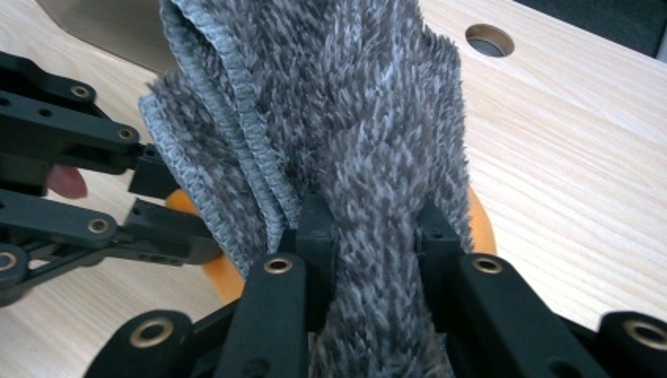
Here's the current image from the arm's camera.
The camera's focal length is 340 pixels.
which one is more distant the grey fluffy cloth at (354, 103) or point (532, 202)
Point (532, 202).

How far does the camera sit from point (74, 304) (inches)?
Around 7.4 inches.

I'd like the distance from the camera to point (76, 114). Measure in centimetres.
It's about 12.6 centimetres away.

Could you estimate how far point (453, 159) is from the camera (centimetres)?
It's roughly 10.0 centimetres from the lens.

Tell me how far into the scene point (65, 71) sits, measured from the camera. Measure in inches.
Maybe 10.5 inches.

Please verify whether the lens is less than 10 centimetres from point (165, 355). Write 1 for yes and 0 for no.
1

